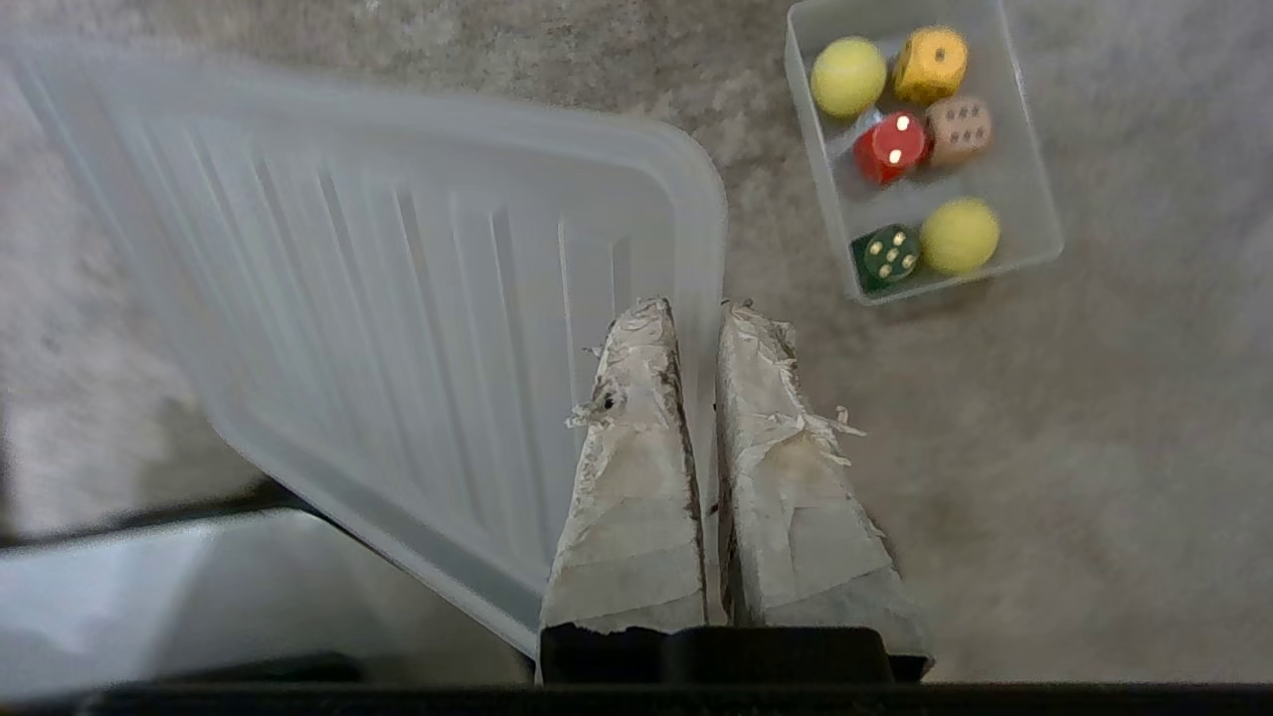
1. The green die seen at x=886, y=250 would linger in the frame longest under a pan in which direction, right or left?
Right.
2. Which of the green die seen at x=886, y=250 or the ball seen at x=850, y=71 leaves more empty space between itself and the bottom of the image?
The ball.
